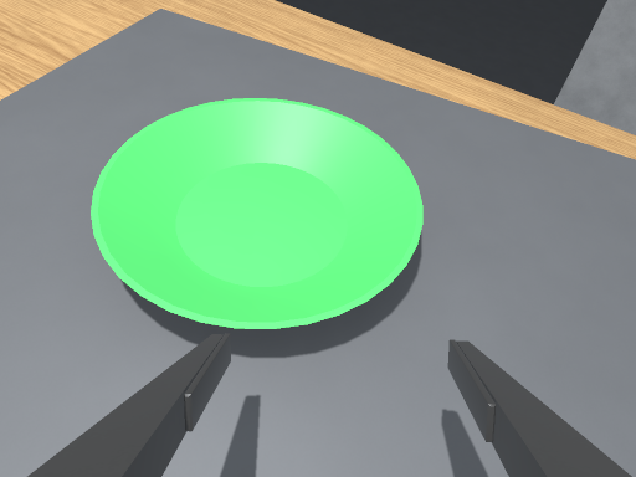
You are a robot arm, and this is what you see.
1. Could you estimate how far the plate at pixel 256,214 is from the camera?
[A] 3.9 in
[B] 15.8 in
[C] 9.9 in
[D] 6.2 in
C
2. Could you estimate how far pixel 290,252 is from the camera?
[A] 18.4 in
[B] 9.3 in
B
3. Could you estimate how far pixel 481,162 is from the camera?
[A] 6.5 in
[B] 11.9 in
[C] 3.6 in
B
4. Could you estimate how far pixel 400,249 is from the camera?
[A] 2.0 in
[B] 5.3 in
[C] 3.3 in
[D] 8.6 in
D
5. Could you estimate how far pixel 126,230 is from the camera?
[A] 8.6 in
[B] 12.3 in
A
